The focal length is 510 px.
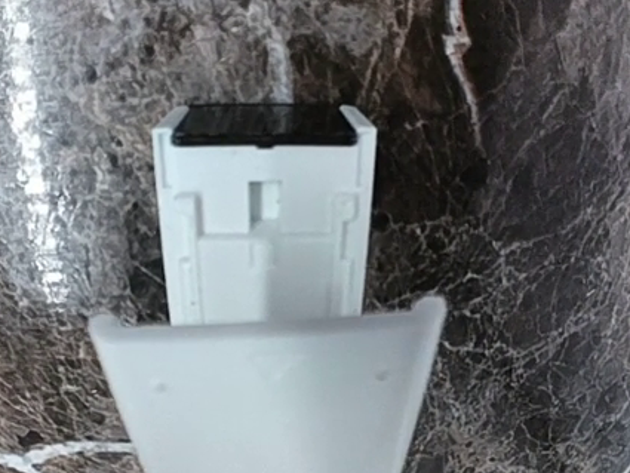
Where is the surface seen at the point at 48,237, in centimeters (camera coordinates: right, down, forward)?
(-5.1, 0.0, 8.8)

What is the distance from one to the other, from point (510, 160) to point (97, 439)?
113 mm

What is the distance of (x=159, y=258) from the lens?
0.093 m

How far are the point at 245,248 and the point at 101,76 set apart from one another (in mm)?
41

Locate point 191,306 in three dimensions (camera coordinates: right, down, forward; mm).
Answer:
(-17, 10, 69)

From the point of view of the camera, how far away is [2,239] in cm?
8.7

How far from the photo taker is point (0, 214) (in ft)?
0.279

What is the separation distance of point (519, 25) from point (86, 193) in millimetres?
86

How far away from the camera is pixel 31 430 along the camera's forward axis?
0.351 ft

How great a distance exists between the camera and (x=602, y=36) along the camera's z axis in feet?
0.282

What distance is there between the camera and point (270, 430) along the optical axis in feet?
0.174

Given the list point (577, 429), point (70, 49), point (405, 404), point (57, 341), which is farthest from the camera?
point (577, 429)

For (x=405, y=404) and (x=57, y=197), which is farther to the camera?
(x=57, y=197)

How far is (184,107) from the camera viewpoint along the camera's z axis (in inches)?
3.14

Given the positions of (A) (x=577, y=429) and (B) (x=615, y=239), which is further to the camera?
(A) (x=577, y=429)

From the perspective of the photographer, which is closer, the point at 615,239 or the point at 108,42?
the point at 108,42

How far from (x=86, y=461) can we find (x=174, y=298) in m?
0.076

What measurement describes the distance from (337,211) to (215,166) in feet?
0.056

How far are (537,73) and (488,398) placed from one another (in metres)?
0.078

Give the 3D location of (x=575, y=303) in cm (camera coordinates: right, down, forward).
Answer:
(6.3, 1.6, 11.1)

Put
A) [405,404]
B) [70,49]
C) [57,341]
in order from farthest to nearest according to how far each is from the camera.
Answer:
1. [57,341]
2. [70,49]
3. [405,404]

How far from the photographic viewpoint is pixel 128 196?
0.088 m

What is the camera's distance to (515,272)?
0.343 ft
